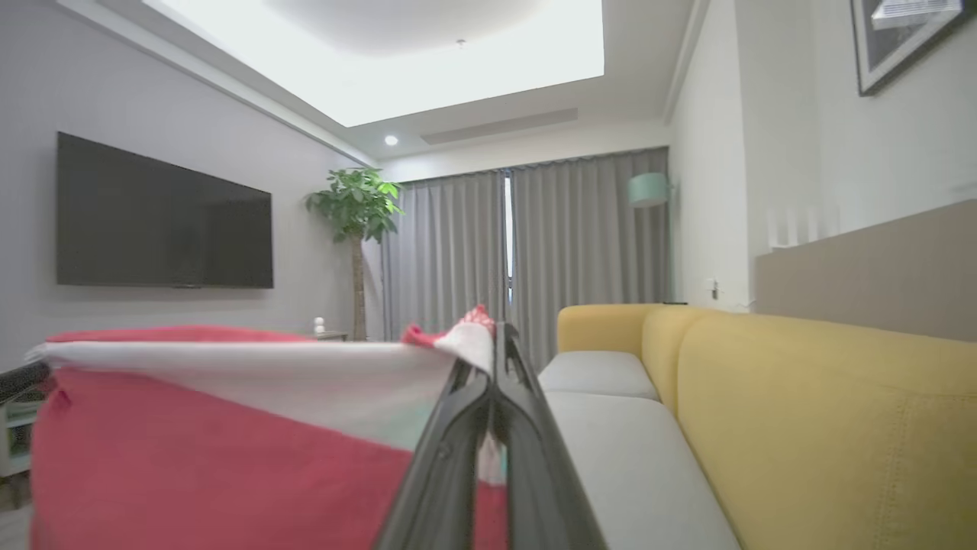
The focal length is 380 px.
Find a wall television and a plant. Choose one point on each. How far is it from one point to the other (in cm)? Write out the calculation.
Wall television: pixel (164, 218), depth ≈ 206.3 cm
Plant: pixel (355, 207), depth ≈ 323.3 cm
Gap in the image plane ≈ 76.2 cm
Depth gap = 323.3 - 206.3 = 117.0 cm
Straight-line distance = √(gap in the image plane² + depth gap²) = √(76.2² + 117.0²) = 139.6 cm
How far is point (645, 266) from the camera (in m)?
3.399
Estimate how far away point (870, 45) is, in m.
1.048
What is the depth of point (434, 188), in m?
3.998
